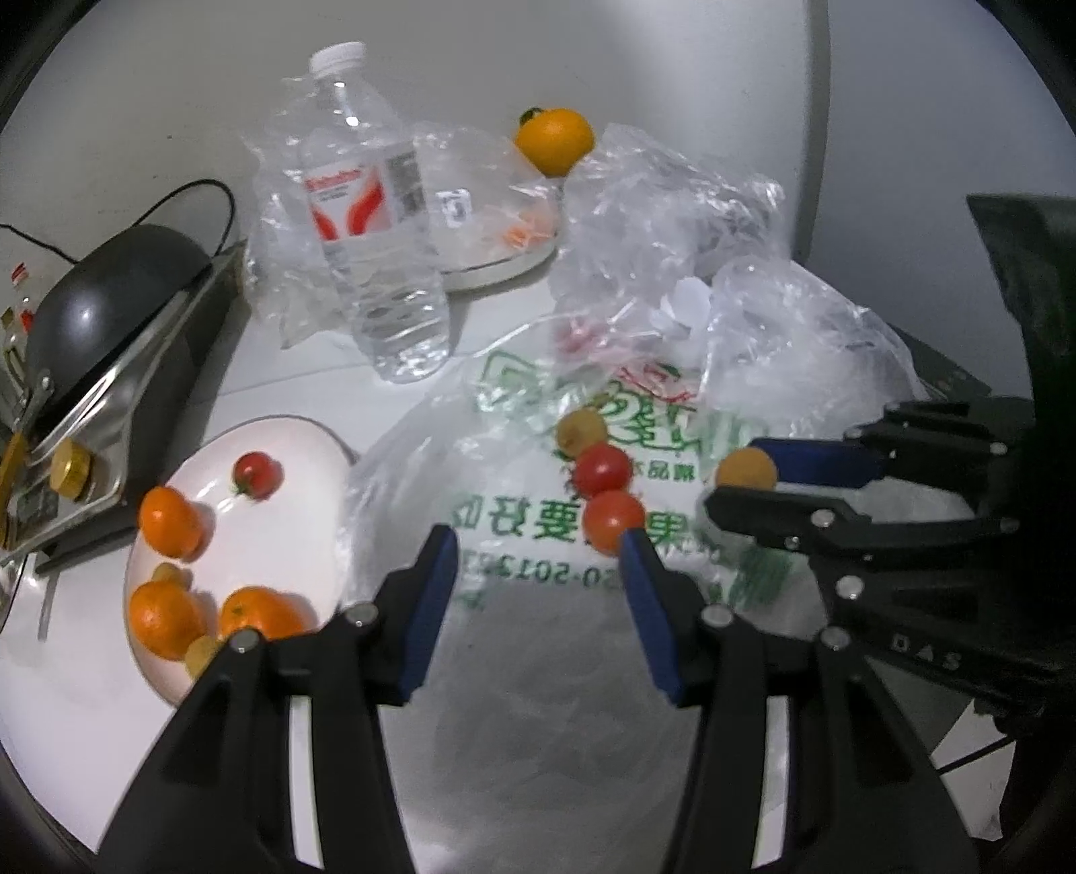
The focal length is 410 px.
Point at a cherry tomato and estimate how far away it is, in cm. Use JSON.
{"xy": [255, 474], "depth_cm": 19.5}
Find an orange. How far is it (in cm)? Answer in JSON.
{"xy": [555, 138], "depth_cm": 38.3}
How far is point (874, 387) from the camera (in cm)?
17.9
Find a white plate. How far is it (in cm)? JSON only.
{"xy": [278, 541], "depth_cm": 18.8}
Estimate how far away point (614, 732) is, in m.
0.124
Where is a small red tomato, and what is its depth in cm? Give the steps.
Location: (603, 468)
Opposite edges: (572, 476), (632, 460)
Size in pixels = √((632 - 572)² + (476 - 460)²) = 62 px
Actual size ≈ 2.8 cm
Distance from the camera = focal length × actual size / size in pixels = 410 × 2.8 / 62 = 18.5 cm
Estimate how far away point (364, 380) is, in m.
0.284
